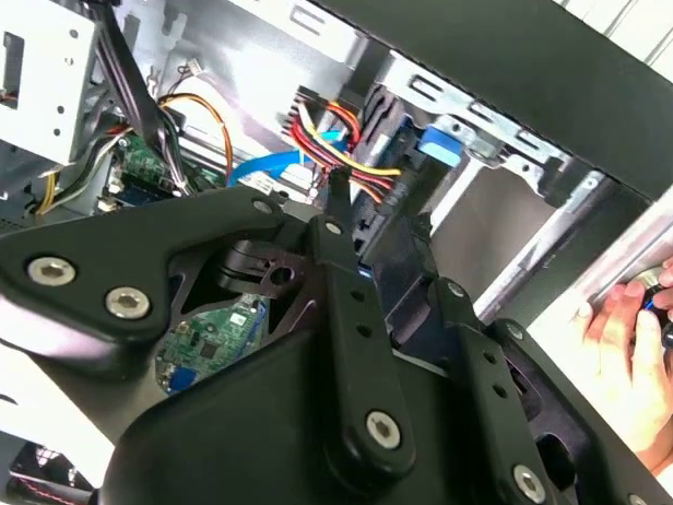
Estimate the distance between the camera and the point at (131, 115). Answer in cm.

Approximately 20.7 centimeters.

The point at (315, 10) and the point at (647, 336): how much farther off is the second one? Answer in cm.

Approximately 21.8 centimeters.

If I drew a straight line from the point at (315, 10) to the point at (131, 115), how long would it be? Answer in cm.

Approximately 11.4 centimeters.

What's the camera depth reading for the point at (205, 115)? Answer in cm.

Approximately 32.3 centimeters.

